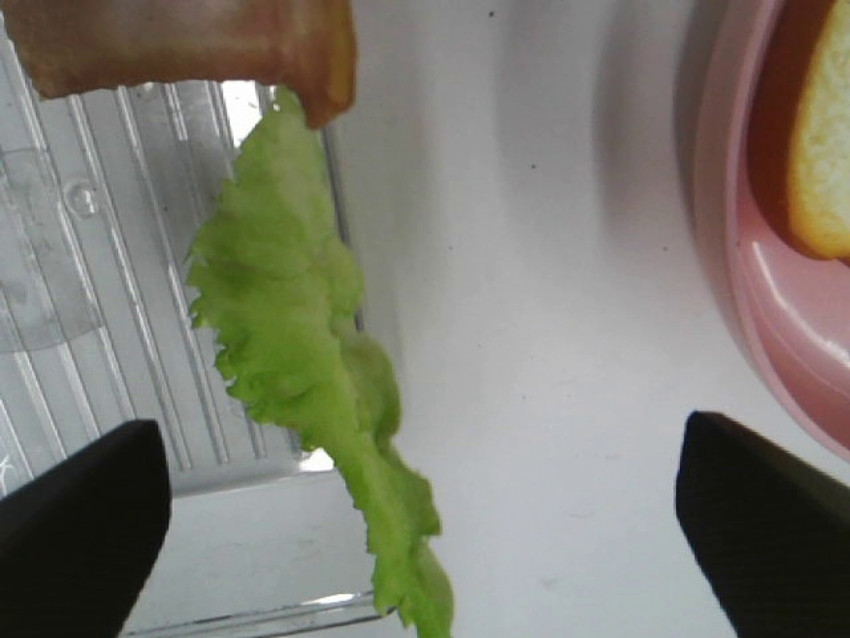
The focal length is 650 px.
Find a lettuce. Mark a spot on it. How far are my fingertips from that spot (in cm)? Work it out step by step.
Where the fingertips would meet: pixel (422, 462), depth ≈ 12.1 cm
Lettuce: pixel (294, 346), depth ≈ 17.3 cm
Forward = object depth - fingertip depth = 17.3 - 12.1 = 5.2 cm
Right of the fingertips ≈ -3.4 cm
Down from the fingertips ≈ -1.7 cm
Straight-line distance = √(forward² + right² + down²) = √(5.2² + (-3.4)² + (-1.7)²) = 6.4 cm
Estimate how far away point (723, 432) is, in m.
0.108
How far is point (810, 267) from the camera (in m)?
0.187
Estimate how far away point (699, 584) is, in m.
0.241
